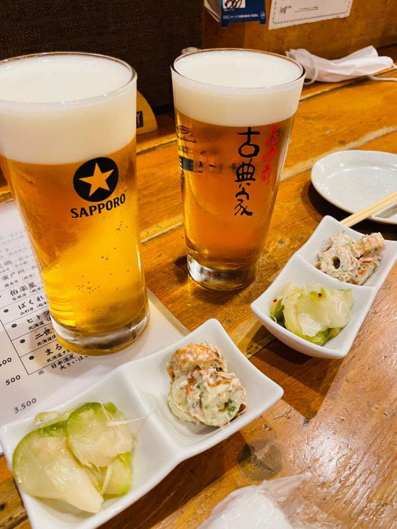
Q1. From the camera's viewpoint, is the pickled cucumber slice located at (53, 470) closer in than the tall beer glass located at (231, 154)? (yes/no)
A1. Yes

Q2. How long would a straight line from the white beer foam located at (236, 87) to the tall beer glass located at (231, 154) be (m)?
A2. The distance is about 0.039 m.

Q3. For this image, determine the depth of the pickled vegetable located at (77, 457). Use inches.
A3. The camera is 10.4 in from the pickled vegetable located at (77, 457).

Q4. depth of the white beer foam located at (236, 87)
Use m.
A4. About 0.316 m.

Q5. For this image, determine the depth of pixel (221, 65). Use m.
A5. 0.348 m.

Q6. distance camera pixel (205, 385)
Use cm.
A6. That's 28.6 cm.

